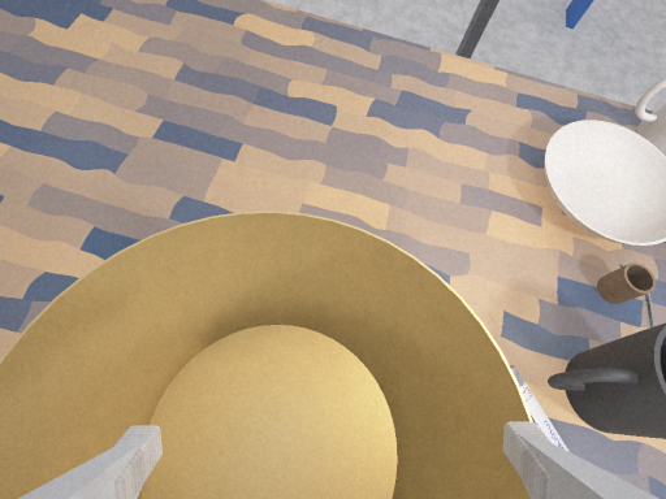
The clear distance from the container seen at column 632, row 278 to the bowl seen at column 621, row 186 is 0.021 metres.
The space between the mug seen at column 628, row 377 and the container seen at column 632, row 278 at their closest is 0.056 metres.
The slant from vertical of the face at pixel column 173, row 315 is 3 deg.
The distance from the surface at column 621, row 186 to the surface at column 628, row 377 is 0.300 metres.
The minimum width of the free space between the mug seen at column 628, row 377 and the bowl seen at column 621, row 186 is 0.108 metres.
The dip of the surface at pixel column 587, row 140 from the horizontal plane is 46 deg.
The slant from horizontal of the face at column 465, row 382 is 89 deg.
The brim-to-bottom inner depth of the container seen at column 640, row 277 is 0.035 metres.
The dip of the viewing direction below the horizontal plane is 65 deg.
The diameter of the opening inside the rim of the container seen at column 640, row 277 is 0.028 metres.
